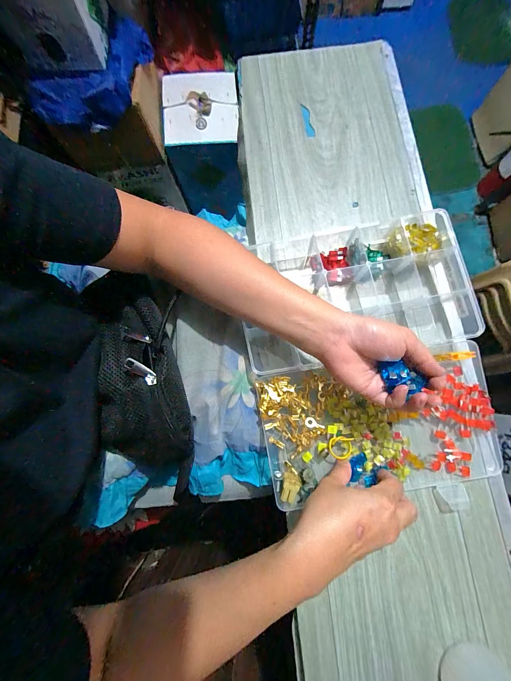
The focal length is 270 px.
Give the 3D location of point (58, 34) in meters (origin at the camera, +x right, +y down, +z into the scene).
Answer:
(-0.415, -0.645, 0.561)

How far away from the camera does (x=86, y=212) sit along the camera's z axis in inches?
10.00

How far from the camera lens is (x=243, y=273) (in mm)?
278

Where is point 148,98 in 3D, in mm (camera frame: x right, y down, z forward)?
(-308, -698, 769)

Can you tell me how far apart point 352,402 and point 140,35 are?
1013 mm

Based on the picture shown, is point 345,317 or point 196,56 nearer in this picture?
point 345,317

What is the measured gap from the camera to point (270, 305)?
0.896ft

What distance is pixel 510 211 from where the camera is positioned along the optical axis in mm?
1115

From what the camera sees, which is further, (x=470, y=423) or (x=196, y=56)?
(x=196, y=56)

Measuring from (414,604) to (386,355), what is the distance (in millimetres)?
294

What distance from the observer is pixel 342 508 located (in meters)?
0.238

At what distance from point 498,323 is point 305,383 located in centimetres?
75.4

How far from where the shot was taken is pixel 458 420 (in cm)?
32.5

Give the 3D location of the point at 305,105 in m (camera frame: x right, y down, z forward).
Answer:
(0.081, -0.383, 0.434)

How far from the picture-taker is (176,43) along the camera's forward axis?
0.811 meters

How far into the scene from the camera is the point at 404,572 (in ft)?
1.019

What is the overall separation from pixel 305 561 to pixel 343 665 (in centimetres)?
20.8

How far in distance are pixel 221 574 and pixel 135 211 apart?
0.369 metres

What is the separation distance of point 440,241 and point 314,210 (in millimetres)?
178

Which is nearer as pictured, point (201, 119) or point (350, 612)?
point (350, 612)

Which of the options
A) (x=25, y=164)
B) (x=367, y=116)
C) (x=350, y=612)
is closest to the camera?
(x=25, y=164)

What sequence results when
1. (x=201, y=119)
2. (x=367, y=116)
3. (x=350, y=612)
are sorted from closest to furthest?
(x=350, y=612) → (x=367, y=116) → (x=201, y=119)

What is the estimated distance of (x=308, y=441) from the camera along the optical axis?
32.7 centimetres
